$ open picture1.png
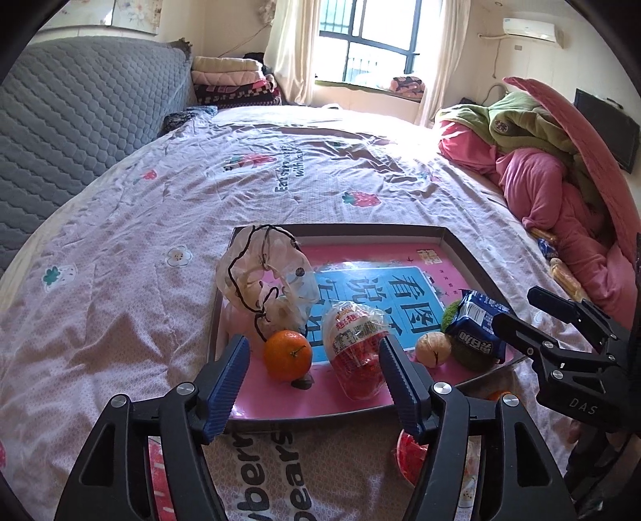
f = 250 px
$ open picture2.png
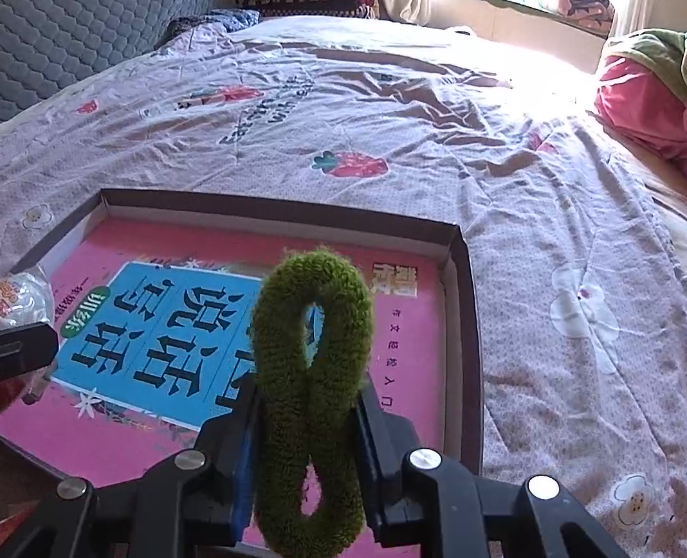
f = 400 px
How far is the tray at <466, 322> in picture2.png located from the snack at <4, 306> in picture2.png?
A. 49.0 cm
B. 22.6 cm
B.

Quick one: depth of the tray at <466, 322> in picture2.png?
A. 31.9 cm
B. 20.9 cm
B.

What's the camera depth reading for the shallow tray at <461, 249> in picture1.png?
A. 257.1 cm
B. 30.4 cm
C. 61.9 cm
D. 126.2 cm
B.

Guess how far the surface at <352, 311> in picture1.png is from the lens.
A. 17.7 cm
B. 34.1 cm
A.

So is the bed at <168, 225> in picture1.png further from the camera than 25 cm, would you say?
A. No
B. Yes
B.

